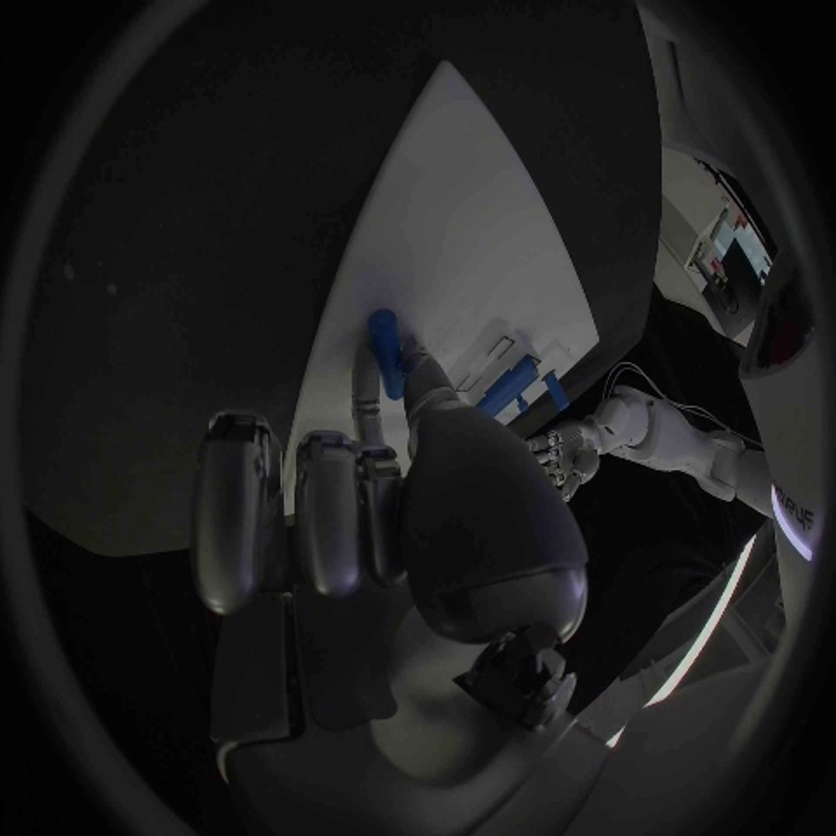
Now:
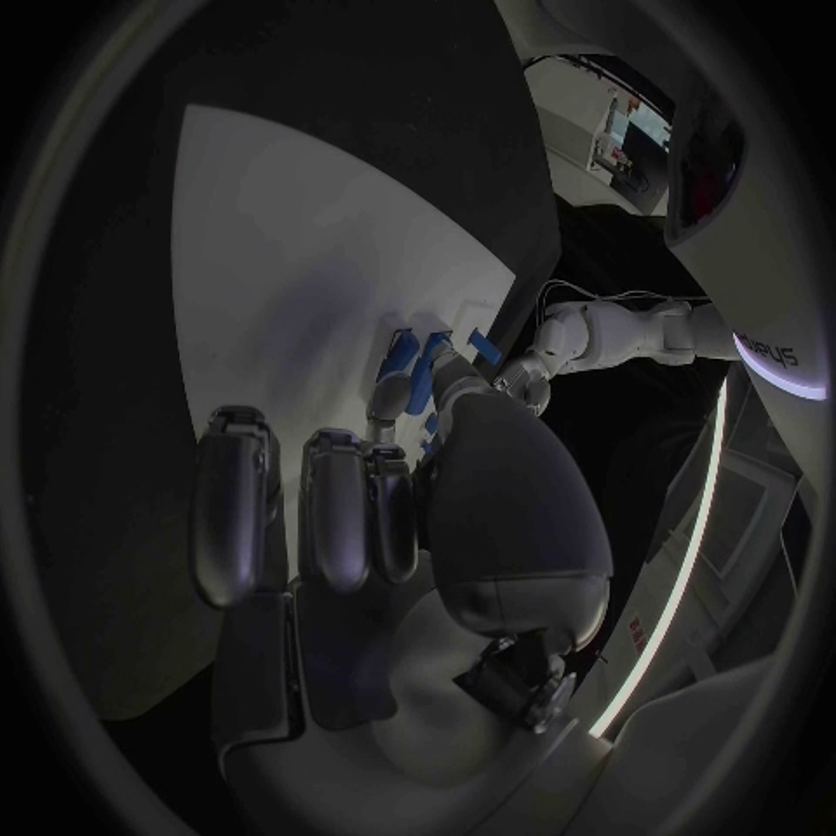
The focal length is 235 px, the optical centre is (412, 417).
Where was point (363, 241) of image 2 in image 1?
[508, 247]
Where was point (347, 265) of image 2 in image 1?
[490, 260]
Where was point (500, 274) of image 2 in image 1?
[588, 331]
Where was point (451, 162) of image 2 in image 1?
[589, 217]
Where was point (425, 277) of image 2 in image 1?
[536, 303]
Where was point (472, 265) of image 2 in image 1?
[572, 312]
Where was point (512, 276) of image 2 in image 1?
[597, 338]
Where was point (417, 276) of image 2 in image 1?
[531, 298]
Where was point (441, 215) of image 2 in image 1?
[566, 257]
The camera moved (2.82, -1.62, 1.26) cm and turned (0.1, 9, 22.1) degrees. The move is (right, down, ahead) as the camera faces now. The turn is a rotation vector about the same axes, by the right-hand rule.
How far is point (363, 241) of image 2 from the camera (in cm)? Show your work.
Same point in image 1: (508, 247)
Lens distortion: too large to triangulate
Estimated depth ≈ 10.4 cm
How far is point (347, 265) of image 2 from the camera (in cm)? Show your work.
Same point in image 1: (490, 260)
Lens distortion: too large to triangulate
Estimated depth ≈ 10.5 cm
